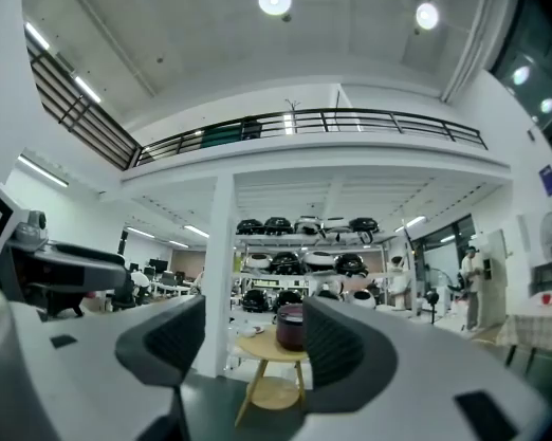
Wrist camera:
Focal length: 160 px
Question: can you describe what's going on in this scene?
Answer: it's a wide, fisheye view of a big white indoor space with an upper level behind a black railing. a dark reddish pot-like thing sits on a little wooden table between the gripper's jaws, and behind it there's a rack full of black and white rounded items. there are desks off to the left and a person standing over on the right.

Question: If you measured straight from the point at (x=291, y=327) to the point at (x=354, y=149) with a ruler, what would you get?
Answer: 2.00 metres

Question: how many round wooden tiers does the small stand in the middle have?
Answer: two

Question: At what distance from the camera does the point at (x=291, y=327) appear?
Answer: 0.77 metres

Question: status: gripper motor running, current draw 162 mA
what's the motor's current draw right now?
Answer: 162 mA

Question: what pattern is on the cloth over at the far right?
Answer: looks like a checked pattern

